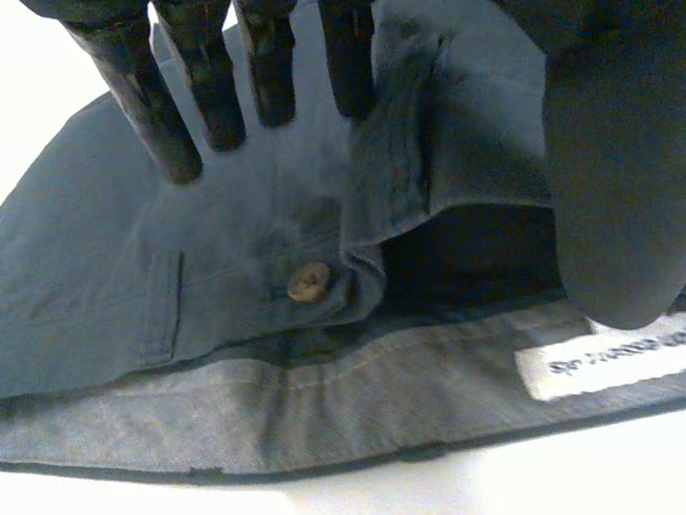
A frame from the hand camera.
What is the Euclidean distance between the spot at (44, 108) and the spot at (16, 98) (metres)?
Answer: 0.030
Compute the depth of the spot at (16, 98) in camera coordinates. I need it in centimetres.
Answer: 61.2
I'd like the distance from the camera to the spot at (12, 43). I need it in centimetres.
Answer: 58.9
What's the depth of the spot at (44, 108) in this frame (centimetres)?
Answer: 63.1
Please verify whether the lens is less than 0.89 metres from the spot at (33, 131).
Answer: yep
